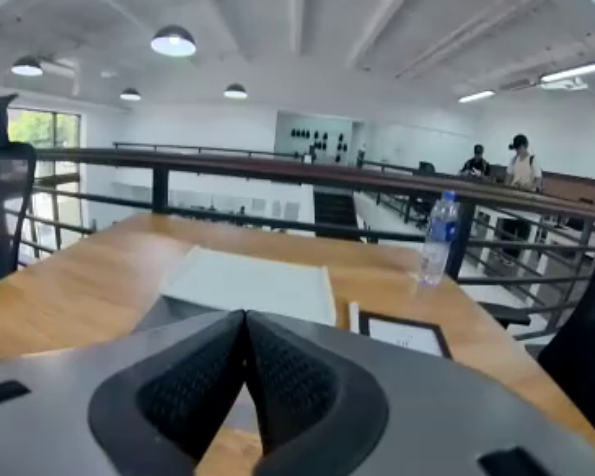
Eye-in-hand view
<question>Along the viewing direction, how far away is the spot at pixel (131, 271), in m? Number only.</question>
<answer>0.45</answer>
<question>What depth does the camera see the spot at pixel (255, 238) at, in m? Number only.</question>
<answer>0.76</answer>
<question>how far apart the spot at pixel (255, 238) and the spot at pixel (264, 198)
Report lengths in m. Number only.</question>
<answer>5.34</answer>
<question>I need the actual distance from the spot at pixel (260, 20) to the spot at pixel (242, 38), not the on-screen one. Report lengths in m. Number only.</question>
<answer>0.86</answer>
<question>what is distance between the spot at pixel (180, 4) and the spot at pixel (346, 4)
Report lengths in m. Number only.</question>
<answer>2.95</answer>
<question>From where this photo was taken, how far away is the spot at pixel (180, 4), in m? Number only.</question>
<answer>2.70</answer>
